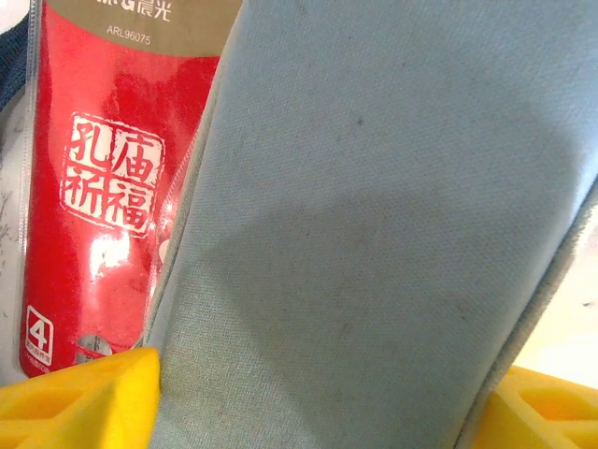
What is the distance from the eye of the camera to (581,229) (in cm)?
6.3

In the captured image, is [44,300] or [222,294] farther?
[44,300]

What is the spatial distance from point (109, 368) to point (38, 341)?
4.13 inches

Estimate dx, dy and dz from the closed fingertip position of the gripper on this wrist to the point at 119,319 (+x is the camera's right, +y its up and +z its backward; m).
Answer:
(-0.070, 0.000, -0.049)

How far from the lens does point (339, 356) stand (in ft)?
0.253

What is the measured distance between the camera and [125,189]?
128 mm

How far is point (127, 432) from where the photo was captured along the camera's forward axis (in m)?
0.076

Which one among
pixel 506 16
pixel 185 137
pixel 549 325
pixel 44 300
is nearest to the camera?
pixel 506 16

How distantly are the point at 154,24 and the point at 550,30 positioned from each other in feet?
0.352

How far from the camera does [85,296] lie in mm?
143

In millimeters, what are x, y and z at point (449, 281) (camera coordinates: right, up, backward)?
(29, -10, -69)

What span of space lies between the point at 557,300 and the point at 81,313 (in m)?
0.162

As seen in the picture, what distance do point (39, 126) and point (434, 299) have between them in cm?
14.6

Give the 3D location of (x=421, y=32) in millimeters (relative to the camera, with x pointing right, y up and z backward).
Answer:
(23, 36, -67)

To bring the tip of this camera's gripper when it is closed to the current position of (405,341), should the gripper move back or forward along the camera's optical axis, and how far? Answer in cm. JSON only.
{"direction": "back", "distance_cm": 2.0}

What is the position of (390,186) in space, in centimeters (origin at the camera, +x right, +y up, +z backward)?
(1.7, 0.8, -7.0)

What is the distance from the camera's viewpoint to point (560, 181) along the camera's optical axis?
0.204 ft

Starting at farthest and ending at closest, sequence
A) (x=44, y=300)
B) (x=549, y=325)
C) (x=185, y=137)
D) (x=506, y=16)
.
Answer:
(x=44, y=300) → (x=185, y=137) → (x=549, y=325) → (x=506, y=16)

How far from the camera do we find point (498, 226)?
0.213ft

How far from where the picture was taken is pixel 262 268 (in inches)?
3.14

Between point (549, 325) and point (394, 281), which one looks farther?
point (549, 325)

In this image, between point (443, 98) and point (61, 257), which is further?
point (61, 257)

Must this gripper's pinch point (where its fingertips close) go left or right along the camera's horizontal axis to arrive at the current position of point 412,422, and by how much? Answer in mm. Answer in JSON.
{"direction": "right", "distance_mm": 23}

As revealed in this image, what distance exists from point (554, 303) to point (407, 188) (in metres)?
0.059

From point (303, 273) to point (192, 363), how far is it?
3.5 cm

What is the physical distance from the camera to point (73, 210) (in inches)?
5.31

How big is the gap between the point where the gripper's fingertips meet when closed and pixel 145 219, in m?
0.076
